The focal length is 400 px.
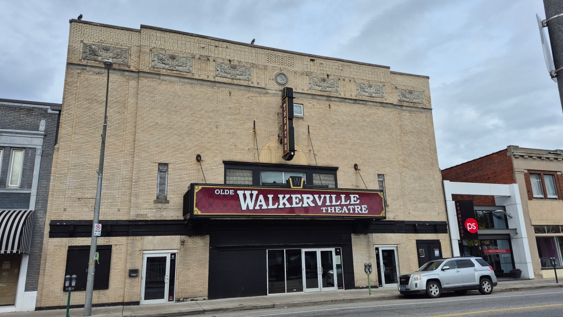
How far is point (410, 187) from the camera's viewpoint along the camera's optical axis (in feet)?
75.4

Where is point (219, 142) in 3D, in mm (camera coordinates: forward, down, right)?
(19750, -802, -3059)

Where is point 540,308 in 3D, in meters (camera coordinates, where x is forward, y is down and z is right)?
(12.10, 4.52, 7.81)

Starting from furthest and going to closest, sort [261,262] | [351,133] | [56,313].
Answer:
[351,133] → [261,262] → [56,313]

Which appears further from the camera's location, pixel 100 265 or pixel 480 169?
pixel 480 169

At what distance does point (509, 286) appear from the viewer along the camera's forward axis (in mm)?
19766

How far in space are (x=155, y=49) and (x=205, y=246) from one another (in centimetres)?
980

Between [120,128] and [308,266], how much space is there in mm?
11024

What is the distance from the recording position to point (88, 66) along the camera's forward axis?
18.5 m

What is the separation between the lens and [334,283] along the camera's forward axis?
65.3 ft

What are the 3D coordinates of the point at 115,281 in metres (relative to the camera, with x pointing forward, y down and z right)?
(16.80, 5.17, -6.95)

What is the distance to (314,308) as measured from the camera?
14445 millimetres

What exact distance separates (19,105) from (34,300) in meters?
8.11

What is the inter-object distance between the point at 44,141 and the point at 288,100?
11178 mm

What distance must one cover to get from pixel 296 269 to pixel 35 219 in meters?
11.6

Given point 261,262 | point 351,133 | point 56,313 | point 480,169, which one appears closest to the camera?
point 56,313

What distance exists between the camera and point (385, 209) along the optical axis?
20703mm

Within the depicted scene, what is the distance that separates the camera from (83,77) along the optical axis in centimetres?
1836

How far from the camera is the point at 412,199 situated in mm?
22797

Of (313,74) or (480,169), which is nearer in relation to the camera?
(313,74)

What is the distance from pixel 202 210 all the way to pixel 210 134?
4.54 metres

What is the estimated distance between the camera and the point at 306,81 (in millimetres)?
22328

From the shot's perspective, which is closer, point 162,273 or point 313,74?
point 162,273
